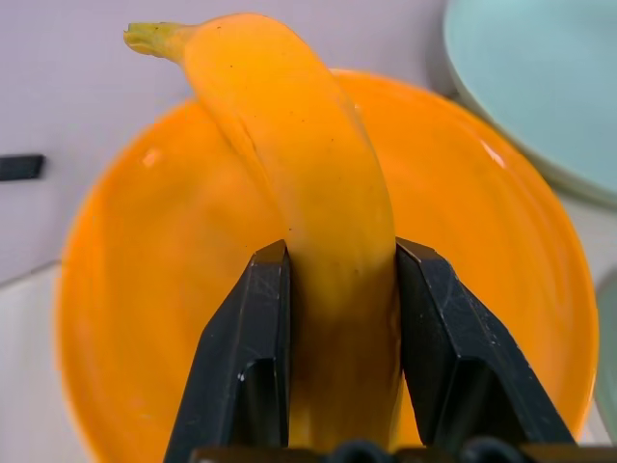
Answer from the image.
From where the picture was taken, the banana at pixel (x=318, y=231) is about 86 millimetres away.
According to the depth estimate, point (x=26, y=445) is 133 millimetres from the camera.
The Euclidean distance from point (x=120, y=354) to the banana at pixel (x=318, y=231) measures 97 millimetres.
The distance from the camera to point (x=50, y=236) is 177 millimetres.
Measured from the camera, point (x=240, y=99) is 96 millimetres away.
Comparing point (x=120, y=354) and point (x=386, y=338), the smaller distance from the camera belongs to point (x=386, y=338).
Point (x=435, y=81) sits 223 millimetres from the camera.
